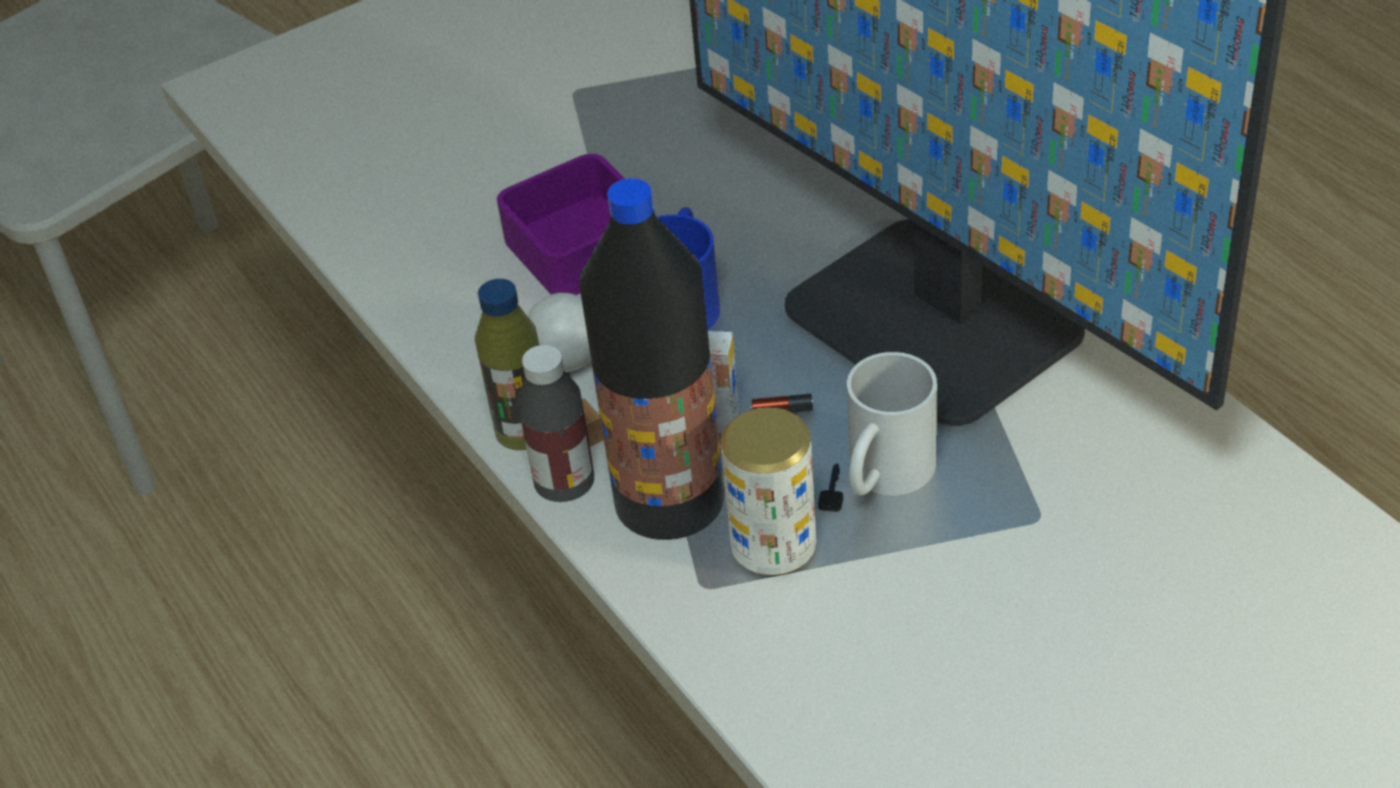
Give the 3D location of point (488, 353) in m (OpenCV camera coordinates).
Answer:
(-0.166, -0.032, 1.535)

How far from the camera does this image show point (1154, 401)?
1592 millimetres

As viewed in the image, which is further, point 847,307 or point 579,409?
point 847,307

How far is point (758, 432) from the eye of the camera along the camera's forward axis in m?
1.430

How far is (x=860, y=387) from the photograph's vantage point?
5.033 feet

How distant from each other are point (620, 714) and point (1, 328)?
1179 mm

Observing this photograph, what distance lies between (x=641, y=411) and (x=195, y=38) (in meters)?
1.322

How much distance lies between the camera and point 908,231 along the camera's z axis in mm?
1750

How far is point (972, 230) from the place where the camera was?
5.110 ft

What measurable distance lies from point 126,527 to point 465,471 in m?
0.443

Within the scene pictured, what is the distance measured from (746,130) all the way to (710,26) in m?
0.202

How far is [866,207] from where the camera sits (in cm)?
179.4

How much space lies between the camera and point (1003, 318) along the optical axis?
5.446ft

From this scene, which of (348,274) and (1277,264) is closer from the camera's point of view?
(348,274)

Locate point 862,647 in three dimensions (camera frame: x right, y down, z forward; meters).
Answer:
(0.119, 0.186, 1.437)

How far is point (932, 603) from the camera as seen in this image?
1461mm

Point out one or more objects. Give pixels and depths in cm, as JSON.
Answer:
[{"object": "monitor", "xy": [1018, 173], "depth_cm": 147.4}]

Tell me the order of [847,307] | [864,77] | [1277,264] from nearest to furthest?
1. [864,77]
2. [847,307]
3. [1277,264]
